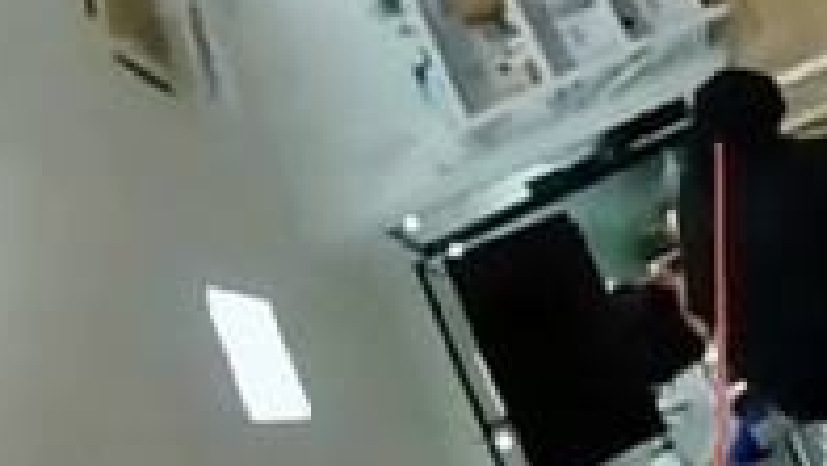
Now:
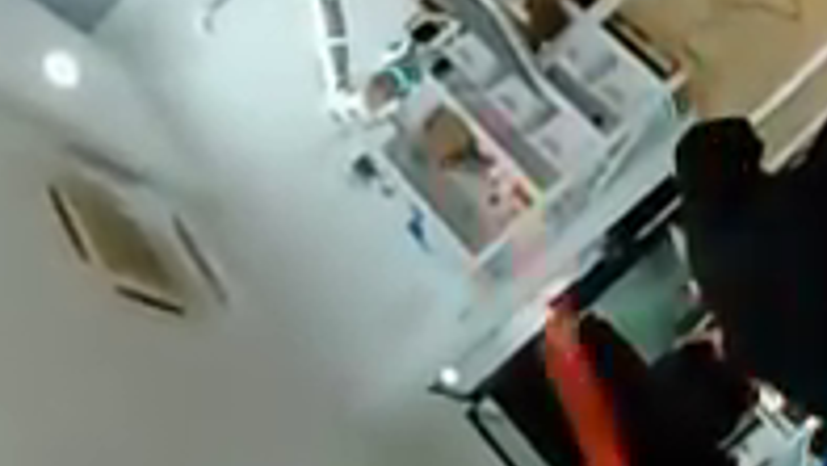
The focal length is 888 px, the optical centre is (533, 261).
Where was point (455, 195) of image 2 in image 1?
[468, 52]
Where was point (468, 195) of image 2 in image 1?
[480, 56]
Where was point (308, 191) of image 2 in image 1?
[328, 7]
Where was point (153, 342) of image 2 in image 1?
[135, 115]
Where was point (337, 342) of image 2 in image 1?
[313, 162]
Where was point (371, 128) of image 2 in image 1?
out of view
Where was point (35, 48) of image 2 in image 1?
out of view
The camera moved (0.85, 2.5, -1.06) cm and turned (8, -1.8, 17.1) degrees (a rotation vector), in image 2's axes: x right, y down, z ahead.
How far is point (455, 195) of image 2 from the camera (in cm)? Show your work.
Match in image 1: (468, 52)
Lens distortion: small
Corrected for the turn = (468, 52) rotated by (-8, 1.8, -17.1) degrees = (458, 201)
Shift in y = 201 − 195 = 6 px, too small to triangulate
Depth ≈ 489.0 cm
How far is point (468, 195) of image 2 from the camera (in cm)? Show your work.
Match in image 1: (480, 56)
Lens distortion: small
Corrected for the turn = (480, 56) rotated by (-8, 1.8, -17.1) degrees = (470, 202)
Shift in y = 202 − 195 = 7 px, too small to triangulate
Depth ≈ 487.8 cm
